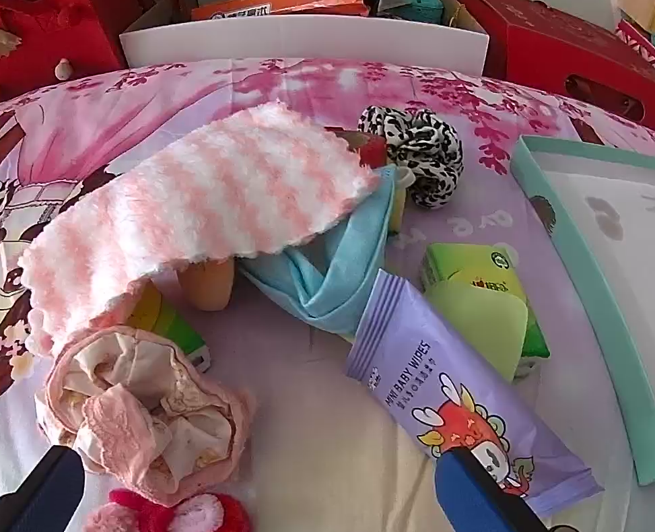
Distance of the crumpled pink garment at x=145, y=407 from the lens? In inches, please.

Approximately 4.8in.

How far does the green tissue pack at x=482, y=286 lie from the point of view of this shot? In inches, please.

Approximately 7.1in.

At what distance from the camera does the red tote bag at x=4, y=36 appear? In inches, please.

Approximately 12.4in.

Q: distance between the blue cloth at x=327, y=279 and the green tissue pack at x=482, y=286? In inches, please.

Approximately 3.2in.

Who's farther from the camera here, the blue cloth at x=327, y=279 or the leopard scrunchie at x=415, y=151?

The leopard scrunchie.

How far is the pink-and-white striped towel at x=207, y=204 from me, looking through this camera? In inches, please.

Approximately 5.8in.

Looking at this photo, would you say the white bin at x=299, y=44 is nearer to the camera than point x=299, y=130? True or false?

False.

